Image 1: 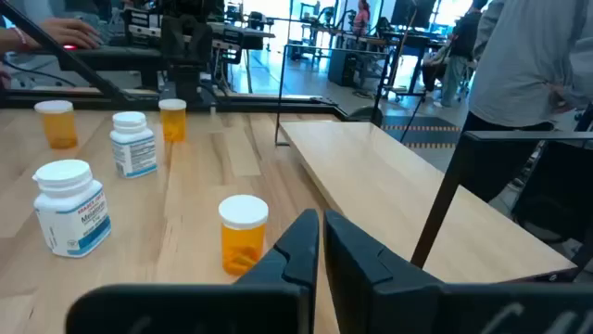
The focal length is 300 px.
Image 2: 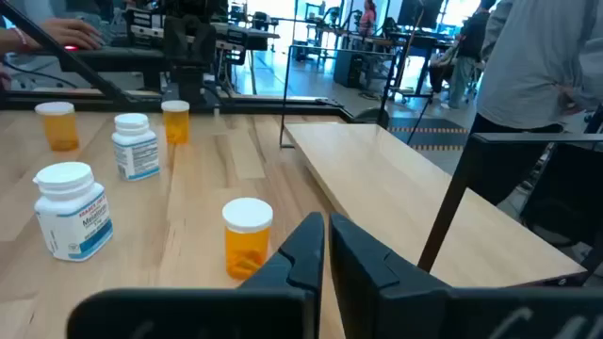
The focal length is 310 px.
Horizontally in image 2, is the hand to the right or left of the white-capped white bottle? Right.
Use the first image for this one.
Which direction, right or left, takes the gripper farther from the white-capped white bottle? Right.
